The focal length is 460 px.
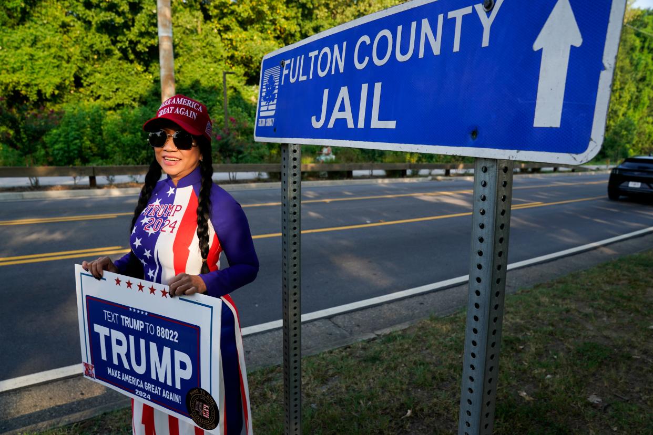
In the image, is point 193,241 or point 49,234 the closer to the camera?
point 193,241

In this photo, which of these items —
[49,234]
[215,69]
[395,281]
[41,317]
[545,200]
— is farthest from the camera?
[215,69]

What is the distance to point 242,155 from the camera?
19.1 metres

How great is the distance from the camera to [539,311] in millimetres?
4797

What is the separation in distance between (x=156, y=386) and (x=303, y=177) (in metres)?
17.2

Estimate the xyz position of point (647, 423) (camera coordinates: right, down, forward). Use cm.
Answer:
(204, 131, 294)

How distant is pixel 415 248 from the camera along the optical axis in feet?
26.4

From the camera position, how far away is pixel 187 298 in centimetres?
188

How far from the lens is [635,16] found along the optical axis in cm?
4969

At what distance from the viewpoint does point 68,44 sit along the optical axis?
25.8 metres

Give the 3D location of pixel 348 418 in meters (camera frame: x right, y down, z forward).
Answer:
(0.15, 1.31, 3.02)

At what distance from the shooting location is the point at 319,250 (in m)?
7.70

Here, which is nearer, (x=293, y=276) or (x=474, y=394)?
(x=474, y=394)

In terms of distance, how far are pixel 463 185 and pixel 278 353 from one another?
16046mm

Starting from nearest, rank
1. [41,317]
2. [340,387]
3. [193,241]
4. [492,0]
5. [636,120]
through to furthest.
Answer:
[492,0] < [193,241] < [340,387] < [41,317] < [636,120]

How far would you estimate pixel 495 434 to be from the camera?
2875 mm

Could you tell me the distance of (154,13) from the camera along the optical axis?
2545 cm

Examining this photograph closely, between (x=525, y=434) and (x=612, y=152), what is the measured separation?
148ft

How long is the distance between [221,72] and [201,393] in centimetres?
2959

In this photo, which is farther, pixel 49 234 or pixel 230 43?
pixel 230 43

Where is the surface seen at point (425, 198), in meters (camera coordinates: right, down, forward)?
(3.00, -0.56, 14.00)

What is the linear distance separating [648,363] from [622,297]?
1.67m

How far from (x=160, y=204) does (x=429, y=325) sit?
10.3 feet
